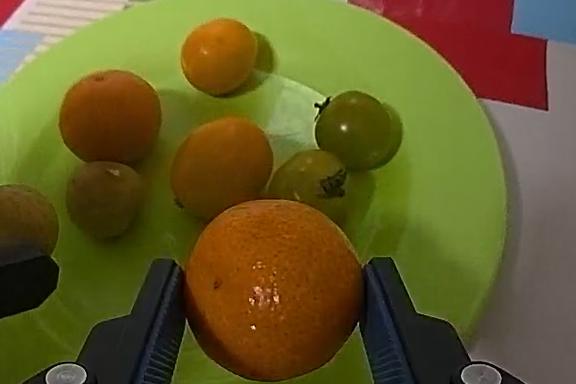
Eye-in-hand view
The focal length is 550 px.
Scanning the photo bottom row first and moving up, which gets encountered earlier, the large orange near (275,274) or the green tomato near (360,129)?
the large orange
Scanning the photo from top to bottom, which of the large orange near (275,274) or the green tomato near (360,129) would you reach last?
the large orange
